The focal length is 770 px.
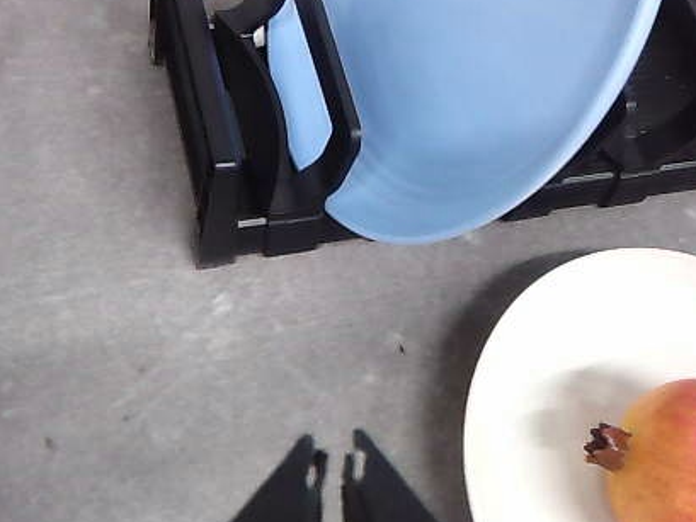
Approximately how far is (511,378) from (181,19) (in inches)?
7.72

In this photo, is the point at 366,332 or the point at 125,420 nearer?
the point at 125,420

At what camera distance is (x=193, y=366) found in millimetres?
312

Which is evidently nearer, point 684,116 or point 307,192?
point 307,192

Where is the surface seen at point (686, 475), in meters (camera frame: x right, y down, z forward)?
(0.119, 0.075, 0.274)

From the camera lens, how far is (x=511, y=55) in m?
0.282

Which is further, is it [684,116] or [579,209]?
[579,209]

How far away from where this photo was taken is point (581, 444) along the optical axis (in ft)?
1.097

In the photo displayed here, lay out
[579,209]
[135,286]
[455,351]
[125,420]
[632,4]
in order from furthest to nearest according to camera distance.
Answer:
[579,209] > [455,351] > [135,286] > [125,420] > [632,4]

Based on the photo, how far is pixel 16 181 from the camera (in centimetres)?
32.7

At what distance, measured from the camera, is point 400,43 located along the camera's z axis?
331mm

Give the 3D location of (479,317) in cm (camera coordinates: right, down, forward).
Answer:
(6.0, 2.6, 35.6)

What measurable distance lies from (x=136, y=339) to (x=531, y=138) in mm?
172

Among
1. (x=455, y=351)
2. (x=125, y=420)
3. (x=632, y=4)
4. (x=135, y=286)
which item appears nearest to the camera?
(x=632, y=4)

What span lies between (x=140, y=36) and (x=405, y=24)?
0.438 ft

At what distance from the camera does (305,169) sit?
12.62 inches

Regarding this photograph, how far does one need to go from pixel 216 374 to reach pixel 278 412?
2.9 cm

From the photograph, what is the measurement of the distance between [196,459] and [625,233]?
9.49 inches

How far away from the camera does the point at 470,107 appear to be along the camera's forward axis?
29.9 centimetres

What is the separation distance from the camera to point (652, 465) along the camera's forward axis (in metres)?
0.285

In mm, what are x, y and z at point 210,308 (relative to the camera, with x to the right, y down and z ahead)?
(-58, 20, 325)

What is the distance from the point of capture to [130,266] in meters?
0.324

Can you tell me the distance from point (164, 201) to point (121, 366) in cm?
7.7
